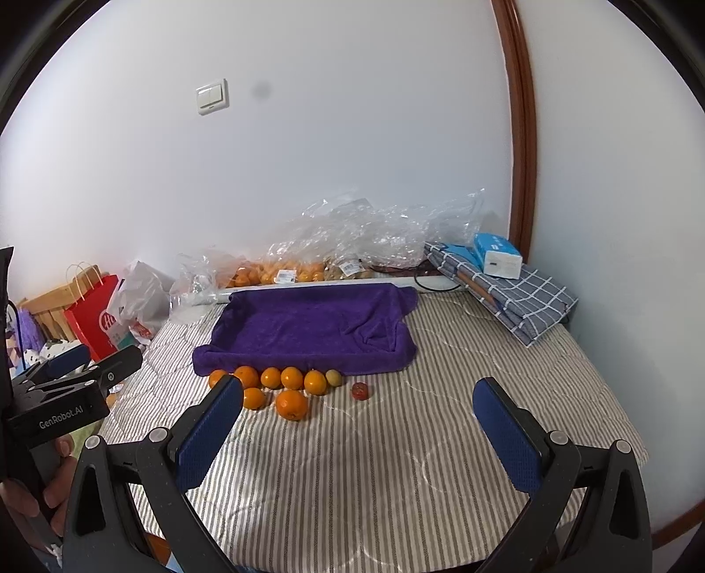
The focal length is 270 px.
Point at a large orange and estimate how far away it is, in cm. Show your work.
Location: (292, 404)
Edges: (275, 399), (307, 410)
Size in pixels = sqrt((307 - 275)**2 + (410 - 399)**2) = 34 px
True size ~ 4.3 cm
Distance from the camera = focal length * true size / size in pixels = 270 * 4.3 / 34 = 34.1 cm
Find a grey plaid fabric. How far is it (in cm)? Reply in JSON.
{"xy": [532, 303], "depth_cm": 45.9}
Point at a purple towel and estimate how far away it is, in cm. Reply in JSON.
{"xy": [351, 329], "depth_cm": 47.8}
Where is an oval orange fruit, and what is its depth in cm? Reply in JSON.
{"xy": [292, 378], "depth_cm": 37.3}
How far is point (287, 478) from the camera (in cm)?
26.4
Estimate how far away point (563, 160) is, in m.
0.429
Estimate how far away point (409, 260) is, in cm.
57.4
